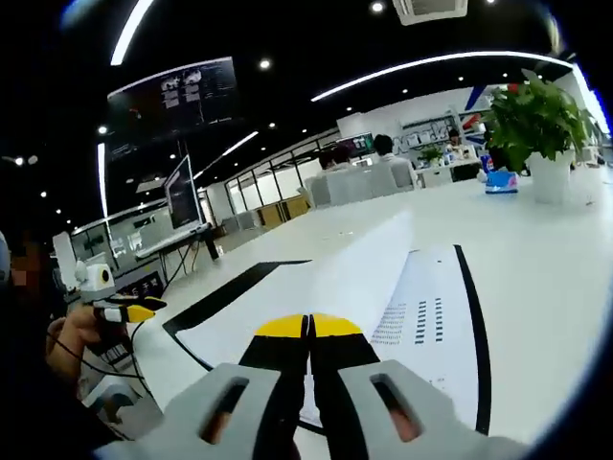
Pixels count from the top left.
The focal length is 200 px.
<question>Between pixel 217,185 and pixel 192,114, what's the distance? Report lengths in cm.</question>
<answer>523.7</answer>
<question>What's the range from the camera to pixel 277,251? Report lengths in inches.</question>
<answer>24.3</answer>
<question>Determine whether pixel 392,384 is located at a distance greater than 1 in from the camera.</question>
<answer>yep</answer>
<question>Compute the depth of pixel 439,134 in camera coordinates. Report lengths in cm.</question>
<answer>372.4</answer>
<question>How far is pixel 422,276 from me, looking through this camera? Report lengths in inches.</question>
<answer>9.4</answer>
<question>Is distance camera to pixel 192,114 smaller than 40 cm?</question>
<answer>nope</answer>
